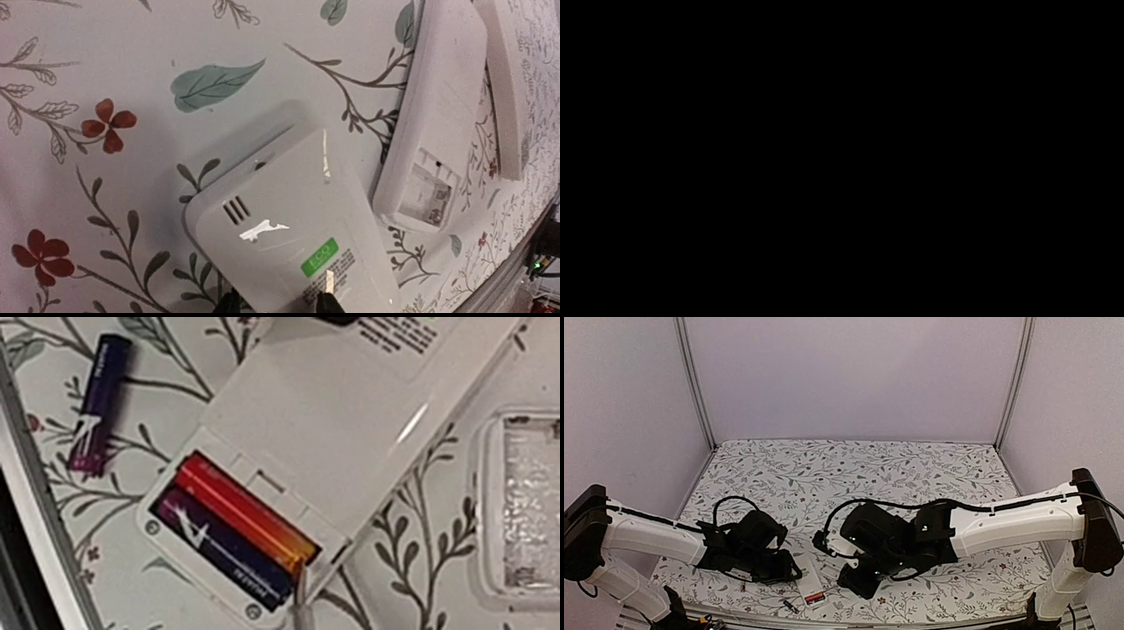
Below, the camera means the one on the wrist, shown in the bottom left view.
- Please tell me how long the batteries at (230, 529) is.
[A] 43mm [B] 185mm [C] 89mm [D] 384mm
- [A] 43mm
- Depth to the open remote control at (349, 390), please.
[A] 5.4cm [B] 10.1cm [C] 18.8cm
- [C] 18.8cm
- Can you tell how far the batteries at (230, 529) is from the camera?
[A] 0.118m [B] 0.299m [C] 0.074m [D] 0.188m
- [D] 0.188m
